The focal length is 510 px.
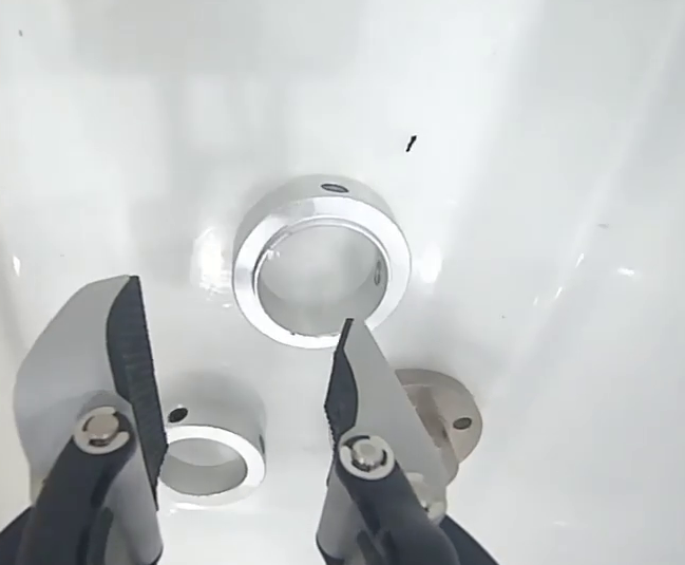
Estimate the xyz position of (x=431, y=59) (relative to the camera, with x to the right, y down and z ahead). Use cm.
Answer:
(2.1, -5.4, 13.3)

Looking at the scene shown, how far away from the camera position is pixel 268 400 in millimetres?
184

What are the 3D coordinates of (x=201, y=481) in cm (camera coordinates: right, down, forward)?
(-5.6, 8.0, 19.2)

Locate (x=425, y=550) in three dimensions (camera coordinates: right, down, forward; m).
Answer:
(0.013, 0.040, 0.075)

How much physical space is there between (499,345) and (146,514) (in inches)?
5.41

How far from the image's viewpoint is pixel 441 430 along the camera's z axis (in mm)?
182

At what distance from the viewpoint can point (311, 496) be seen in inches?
8.61

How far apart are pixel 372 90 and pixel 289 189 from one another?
0.032 m

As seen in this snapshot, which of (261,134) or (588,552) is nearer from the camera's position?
(261,134)

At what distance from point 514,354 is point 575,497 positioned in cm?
9.6

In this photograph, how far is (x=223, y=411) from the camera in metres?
0.178

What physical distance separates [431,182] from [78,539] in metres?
0.124

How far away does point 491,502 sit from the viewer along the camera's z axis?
0.768 ft

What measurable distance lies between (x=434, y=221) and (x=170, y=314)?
8.6 centimetres

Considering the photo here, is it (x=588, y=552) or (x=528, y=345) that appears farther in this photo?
(x=588, y=552)

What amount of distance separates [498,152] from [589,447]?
0.136 m

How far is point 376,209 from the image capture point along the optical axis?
13.8 centimetres

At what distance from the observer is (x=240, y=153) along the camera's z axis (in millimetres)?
136

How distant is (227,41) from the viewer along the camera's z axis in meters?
0.122

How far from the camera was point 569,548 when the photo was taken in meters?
0.263

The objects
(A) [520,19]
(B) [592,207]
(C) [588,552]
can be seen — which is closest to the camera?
(A) [520,19]

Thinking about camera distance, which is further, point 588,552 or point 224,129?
point 588,552

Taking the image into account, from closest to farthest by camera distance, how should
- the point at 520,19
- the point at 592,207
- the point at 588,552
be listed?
the point at 520,19
the point at 592,207
the point at 588,552
